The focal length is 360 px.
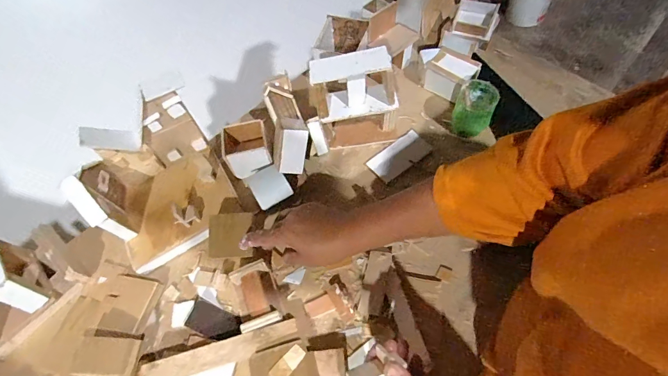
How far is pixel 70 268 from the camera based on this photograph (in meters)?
0.49

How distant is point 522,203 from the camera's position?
1.162 ft

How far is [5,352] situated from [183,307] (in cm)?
24.1

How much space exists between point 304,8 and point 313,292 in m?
1.06

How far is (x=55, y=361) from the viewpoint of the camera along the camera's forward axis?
455mm

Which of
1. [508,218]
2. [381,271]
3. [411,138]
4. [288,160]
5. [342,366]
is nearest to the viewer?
[508,218]

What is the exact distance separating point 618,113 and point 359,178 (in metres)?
0.33

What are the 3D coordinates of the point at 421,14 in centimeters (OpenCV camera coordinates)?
(15.3, -30.5, 62.9)

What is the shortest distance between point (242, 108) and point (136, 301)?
64.8 centimetres

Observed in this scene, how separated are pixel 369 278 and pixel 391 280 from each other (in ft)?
0.09

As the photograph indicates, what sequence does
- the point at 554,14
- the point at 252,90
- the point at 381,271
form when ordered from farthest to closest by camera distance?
1. the point at 554,14
2. the point at 252,90
3. the point at 381,271

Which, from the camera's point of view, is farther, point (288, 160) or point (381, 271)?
point (288, 160)

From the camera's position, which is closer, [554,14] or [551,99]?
[551,99]

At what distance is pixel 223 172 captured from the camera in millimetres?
567

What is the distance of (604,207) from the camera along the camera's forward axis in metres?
0.27

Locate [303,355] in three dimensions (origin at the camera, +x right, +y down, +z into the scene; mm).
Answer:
(-35, 187, 408)

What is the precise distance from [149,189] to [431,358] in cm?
48.1

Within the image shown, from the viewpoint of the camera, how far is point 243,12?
118.9cm

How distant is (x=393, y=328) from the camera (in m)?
0.44

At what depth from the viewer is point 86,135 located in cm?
46.8

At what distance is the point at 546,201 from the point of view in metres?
0.34

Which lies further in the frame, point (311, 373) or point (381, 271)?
point (381, 271)

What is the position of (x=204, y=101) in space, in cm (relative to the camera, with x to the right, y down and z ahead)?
(-34.7, -23.0, 94.3)
